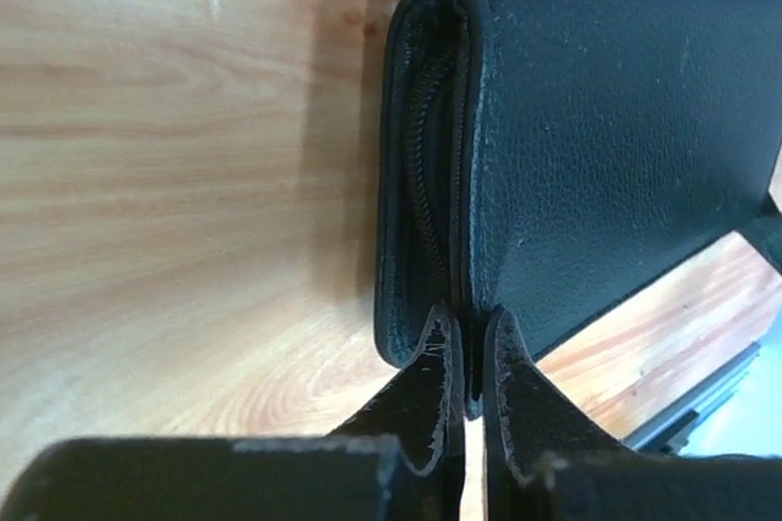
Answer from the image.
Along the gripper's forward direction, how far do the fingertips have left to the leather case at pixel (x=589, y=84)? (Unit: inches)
1.6 inches
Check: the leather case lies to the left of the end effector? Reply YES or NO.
NO
